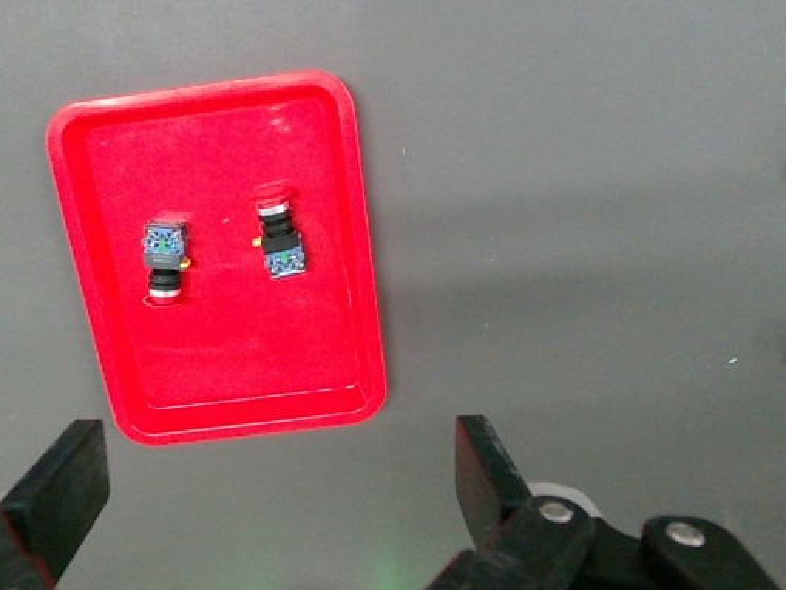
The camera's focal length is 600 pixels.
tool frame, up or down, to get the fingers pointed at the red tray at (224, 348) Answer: Down.
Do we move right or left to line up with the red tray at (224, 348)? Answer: Left.
